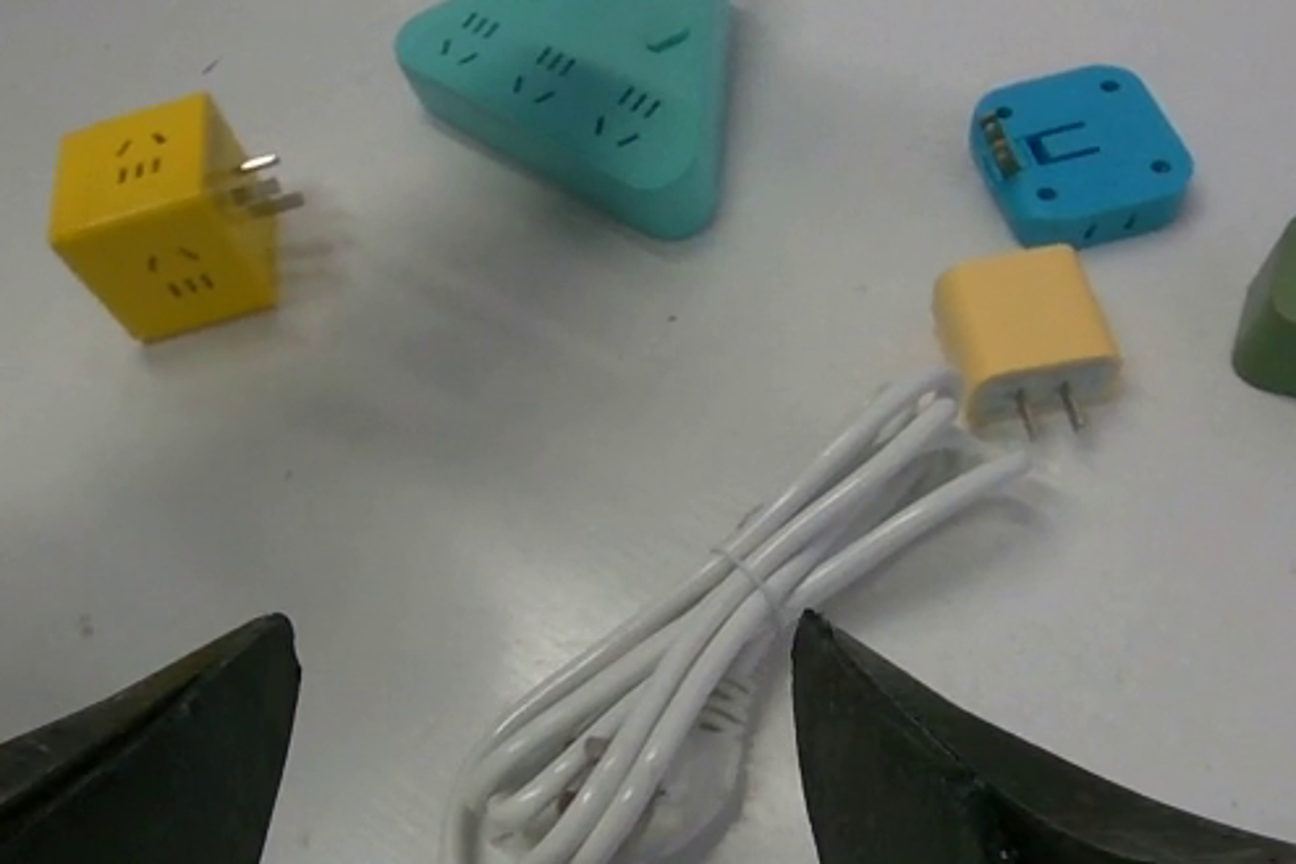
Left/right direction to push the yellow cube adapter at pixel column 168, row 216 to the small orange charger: right.
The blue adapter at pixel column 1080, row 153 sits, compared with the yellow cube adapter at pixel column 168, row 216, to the right in the photo.
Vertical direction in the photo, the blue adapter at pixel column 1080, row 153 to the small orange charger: down.
